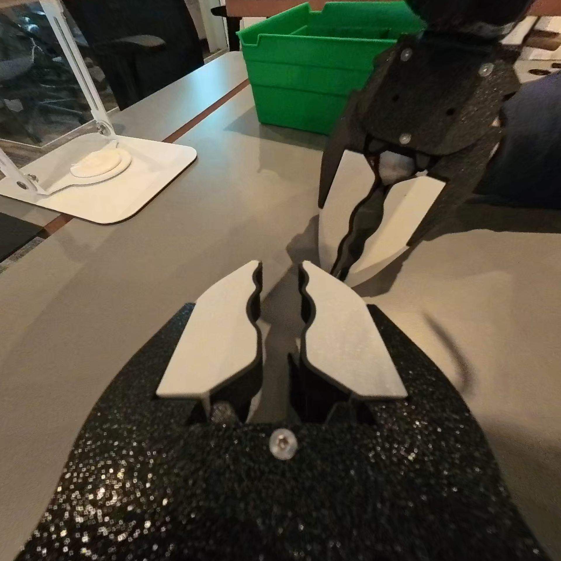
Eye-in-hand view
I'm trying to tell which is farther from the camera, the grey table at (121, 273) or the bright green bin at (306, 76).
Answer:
The bright green bin.
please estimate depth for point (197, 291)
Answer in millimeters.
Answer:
Somewhere near 199 mm.
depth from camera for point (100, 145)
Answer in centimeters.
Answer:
Approximately 34.9 cm.
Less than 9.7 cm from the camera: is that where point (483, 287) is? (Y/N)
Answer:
N.
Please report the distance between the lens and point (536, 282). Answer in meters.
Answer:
Its depth is about 0.186 m.
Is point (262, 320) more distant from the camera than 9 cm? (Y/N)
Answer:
Y.
